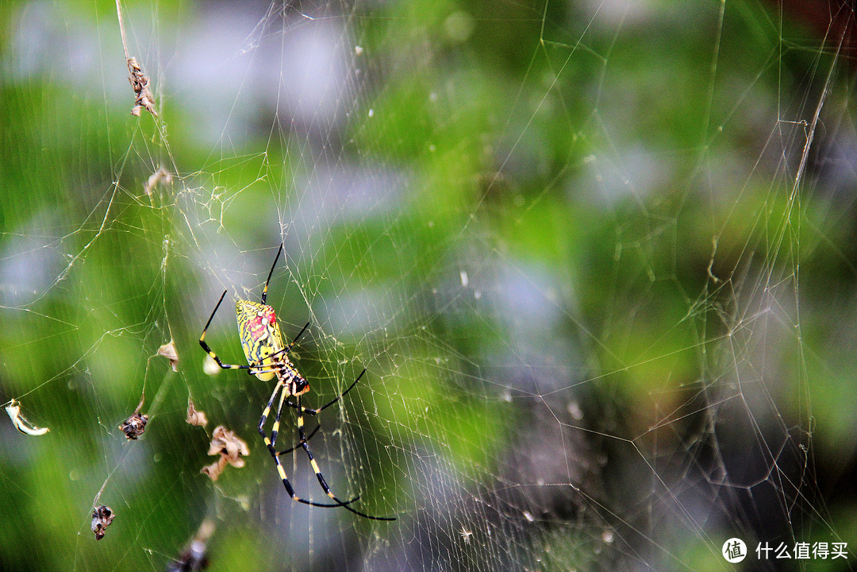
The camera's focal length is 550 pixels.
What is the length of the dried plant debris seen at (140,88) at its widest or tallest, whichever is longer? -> 1.3cm
